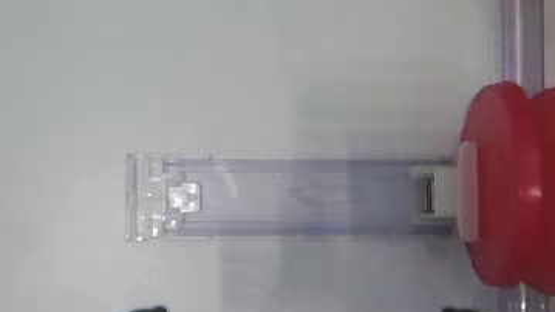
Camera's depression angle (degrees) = 86
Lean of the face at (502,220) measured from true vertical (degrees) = 6
